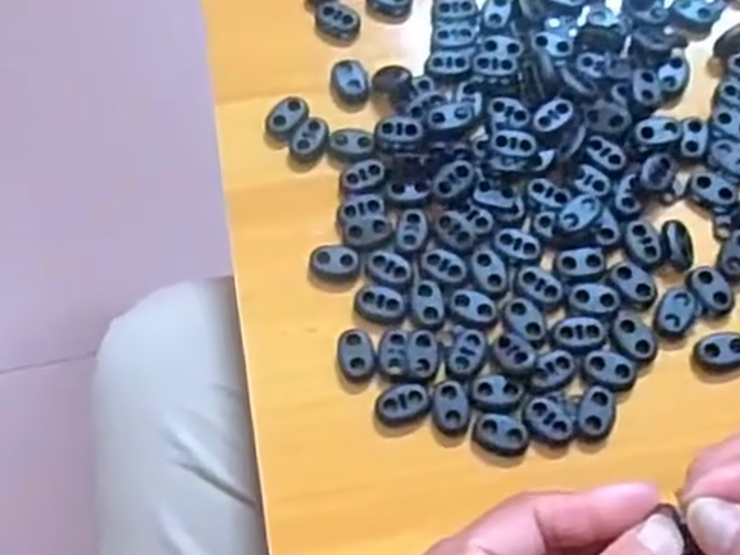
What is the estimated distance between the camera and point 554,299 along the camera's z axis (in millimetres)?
396

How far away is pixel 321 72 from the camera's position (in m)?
0.45

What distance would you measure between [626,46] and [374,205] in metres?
0.14

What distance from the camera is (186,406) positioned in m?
0.43

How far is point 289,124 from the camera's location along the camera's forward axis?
16.85 inches

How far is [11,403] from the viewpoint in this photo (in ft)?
3.12

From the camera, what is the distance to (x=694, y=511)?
319mm

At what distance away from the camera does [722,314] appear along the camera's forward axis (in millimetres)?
392

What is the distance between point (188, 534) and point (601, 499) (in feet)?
0.59

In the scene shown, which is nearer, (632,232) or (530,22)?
(632,232)

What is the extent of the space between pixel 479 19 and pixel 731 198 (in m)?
0.14

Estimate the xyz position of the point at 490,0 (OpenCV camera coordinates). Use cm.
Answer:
(5.6, -12.9, 44.8)

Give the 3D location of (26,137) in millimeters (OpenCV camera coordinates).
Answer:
(-386, -157, 1076)

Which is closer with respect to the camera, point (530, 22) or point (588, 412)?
point (588, 412)

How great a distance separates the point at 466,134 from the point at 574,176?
0.05 m

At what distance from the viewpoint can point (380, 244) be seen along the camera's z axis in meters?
0.41

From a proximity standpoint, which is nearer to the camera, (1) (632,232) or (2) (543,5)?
(1) (632,232)

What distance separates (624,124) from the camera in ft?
1.36

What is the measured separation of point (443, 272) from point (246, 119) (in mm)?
115

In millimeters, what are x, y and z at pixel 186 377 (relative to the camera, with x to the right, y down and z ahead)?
(-83, 45, 435)
